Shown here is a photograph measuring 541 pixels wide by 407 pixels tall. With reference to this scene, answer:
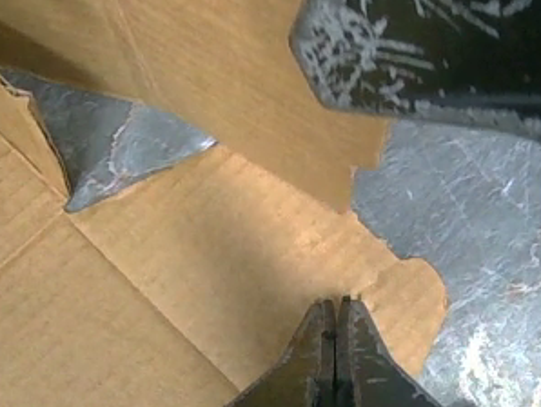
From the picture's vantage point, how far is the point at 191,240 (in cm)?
15.6

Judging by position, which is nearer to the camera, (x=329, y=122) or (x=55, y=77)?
(x=329, y=122)

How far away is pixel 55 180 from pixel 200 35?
57 mm

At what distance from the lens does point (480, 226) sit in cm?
15.4

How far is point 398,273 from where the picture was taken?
0.154 meters

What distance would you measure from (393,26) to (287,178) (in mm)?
82

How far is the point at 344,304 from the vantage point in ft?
0.482

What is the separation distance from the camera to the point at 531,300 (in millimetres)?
151

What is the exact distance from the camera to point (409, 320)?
15.2cm

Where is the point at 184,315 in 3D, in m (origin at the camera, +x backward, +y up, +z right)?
(-0.153, -0.024, -0.018)

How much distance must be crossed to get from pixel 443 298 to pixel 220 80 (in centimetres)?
6.7

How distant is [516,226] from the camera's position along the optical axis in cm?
15.4

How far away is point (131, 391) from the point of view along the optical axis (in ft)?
0.494

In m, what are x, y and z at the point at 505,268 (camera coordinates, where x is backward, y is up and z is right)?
(-0.152, -0.014, 0.052)

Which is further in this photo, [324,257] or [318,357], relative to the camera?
[324,257]

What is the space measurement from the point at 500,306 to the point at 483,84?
9.1cm

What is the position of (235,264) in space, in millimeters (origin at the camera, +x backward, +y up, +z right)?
(-154, -13, -7)

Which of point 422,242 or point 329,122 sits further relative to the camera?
point 422,242

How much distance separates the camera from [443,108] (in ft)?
0.253
